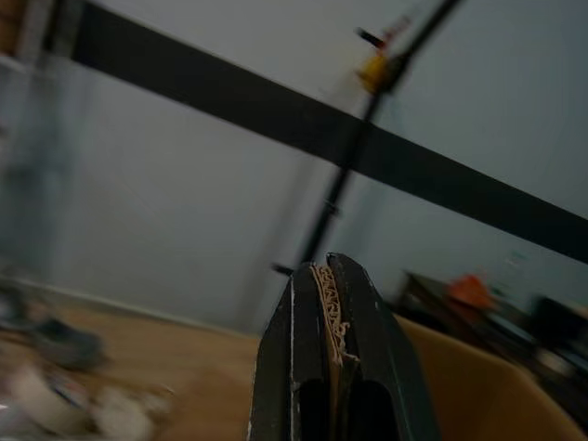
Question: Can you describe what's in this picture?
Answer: A dim, blurry indoor view shows dark gripper fingers in front of a tan surface with assorted items, a slanted dark pole and a pale wall with a dark stripe.

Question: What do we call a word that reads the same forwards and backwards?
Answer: It's called a palindrome, like "level".

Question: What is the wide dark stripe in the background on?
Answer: The pale wall.

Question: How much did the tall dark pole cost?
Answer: I can't tell the pole's price from a photo.

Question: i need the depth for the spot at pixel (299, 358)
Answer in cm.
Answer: roughly 6.9 centimetres

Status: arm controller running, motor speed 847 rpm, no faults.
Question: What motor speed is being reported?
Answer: 847 rpm.

